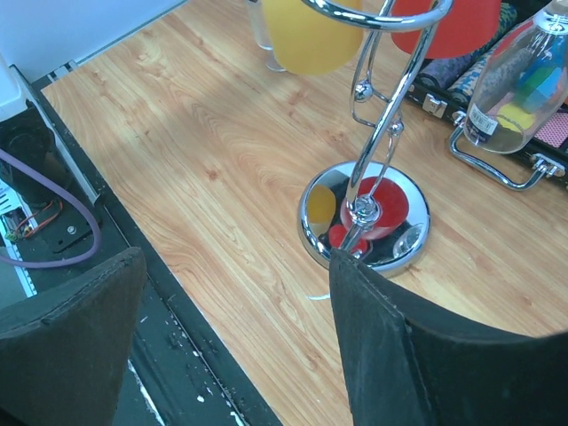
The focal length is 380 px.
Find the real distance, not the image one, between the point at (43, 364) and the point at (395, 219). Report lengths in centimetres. 39.3 cm
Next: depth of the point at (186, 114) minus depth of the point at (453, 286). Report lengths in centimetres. 13.7 cm
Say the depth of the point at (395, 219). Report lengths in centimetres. 42.8 cm
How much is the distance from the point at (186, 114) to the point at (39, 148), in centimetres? 20.9 cm
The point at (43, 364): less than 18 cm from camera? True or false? true
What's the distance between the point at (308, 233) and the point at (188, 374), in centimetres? 19.4 cm
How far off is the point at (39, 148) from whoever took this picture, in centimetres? 40.4 cm
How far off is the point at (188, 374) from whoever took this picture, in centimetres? 37.9 cm
